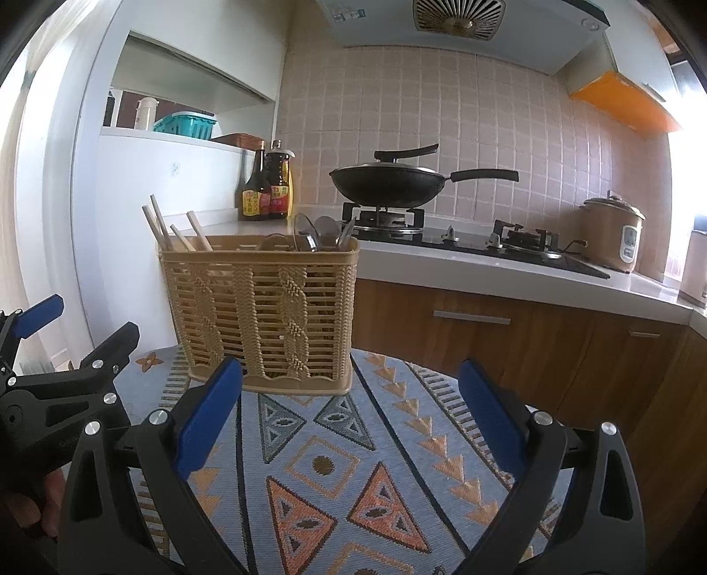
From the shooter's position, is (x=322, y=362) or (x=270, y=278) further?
(x=322, y=362)

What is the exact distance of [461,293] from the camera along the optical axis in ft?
1.386

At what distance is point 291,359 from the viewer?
0.788 ft

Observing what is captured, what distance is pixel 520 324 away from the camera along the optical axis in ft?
1.369

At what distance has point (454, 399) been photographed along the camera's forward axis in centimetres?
25.0

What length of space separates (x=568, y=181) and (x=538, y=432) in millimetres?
1164

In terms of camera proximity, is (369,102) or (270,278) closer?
(270,278)

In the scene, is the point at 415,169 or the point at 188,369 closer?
the point at 188,369

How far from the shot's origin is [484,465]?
171 millimetres

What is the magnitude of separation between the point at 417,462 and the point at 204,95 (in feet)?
3.882

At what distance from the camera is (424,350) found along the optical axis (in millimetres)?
478

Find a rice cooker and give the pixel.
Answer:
(614, 232)

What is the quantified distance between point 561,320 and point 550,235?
0.317 m

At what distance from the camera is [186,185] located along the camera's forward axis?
587mm

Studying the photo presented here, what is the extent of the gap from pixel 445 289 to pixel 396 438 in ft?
0.916

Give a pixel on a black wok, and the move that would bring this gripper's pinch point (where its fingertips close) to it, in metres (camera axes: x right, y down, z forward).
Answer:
[389, 184], offset (0.083, -0.272, 0.451)

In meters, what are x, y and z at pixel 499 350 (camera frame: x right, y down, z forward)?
(0.275, 0.117, 0.444)

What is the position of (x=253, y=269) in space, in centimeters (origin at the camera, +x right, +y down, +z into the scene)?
(-7.9, -1.5, 20.7)

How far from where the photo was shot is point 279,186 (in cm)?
86.4

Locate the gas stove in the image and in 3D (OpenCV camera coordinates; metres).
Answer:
(384,219), at (0.083, -0.177, 0.678)
